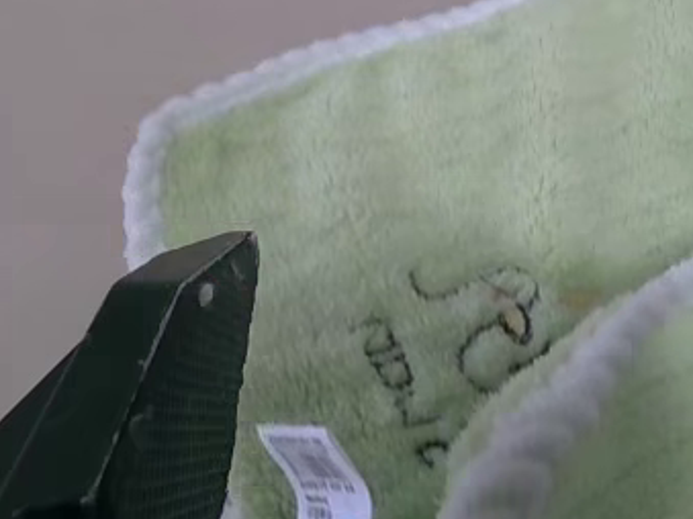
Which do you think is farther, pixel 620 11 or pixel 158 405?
pixel 620 11

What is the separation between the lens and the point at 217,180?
0.182 m

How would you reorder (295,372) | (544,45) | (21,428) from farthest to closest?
1. (544,45)
2. (295,372)
3. (21,428)

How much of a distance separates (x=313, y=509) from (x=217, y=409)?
35 millimetres

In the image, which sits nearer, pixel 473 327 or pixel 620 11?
pixel 473 327

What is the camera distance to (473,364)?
0.149m

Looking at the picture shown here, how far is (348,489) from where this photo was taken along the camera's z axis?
0.365ft

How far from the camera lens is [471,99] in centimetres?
19.6

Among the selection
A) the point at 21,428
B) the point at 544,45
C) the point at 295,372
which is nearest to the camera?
the point at 21,428

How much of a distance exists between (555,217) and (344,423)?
6.9cm

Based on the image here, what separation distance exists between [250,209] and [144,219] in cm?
2.2

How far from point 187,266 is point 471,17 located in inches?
5.86

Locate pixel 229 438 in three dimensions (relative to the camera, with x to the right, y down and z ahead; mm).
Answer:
(-14, 21, 98)

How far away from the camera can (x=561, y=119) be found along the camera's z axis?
0.191 m

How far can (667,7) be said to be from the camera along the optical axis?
0.215m

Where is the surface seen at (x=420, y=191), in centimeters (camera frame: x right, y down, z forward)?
(1.7, -1.6, 18.3)

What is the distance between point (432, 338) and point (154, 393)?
0.299 ft

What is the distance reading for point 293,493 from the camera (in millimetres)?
133

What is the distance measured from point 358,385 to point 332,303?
20mm

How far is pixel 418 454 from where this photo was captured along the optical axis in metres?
0.138

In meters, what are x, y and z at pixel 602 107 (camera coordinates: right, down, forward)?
(0.064, -0.038, 0.195)

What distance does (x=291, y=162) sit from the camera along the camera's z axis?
18.4cm
